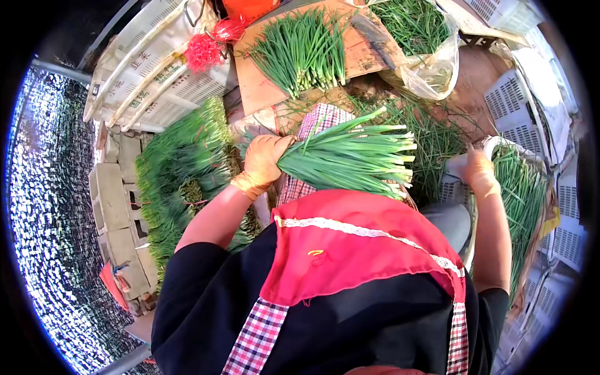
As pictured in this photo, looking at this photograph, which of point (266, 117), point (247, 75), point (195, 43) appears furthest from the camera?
point (266, 117)

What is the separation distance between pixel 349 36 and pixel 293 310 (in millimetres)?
701

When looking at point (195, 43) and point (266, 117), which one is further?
point (266, 117)

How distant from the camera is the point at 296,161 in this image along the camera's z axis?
32.9cm

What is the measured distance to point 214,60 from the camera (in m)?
0.48

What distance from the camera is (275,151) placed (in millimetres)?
332

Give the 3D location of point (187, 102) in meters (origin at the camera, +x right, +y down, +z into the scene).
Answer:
(-0.547, -0.384, 0.755)

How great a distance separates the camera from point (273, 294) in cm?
13.6

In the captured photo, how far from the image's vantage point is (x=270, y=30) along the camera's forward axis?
0.53 metres

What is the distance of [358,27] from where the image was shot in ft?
1.53

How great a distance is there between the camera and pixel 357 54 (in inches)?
19.01

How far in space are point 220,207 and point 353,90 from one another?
70.5 centimetres

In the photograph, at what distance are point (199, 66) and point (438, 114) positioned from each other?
95.5cm

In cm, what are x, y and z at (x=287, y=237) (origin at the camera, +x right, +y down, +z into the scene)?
(-1.3, 5.5, 18.4)

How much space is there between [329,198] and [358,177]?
0.271 feet

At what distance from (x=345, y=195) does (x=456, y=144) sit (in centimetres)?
74.2

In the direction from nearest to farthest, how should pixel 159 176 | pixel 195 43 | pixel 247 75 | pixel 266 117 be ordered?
pixel 195 43, pixel 247 75, pixel 266 117, pixel 159 176

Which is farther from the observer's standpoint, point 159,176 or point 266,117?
point 159,176

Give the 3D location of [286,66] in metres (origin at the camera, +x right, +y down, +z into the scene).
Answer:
(-0.041, -0.343, 0.497)

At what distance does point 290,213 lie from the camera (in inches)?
8.44

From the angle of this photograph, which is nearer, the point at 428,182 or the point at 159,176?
the point at 428,182

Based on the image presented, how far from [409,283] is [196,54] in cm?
69.4

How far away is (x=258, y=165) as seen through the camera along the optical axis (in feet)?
1.10
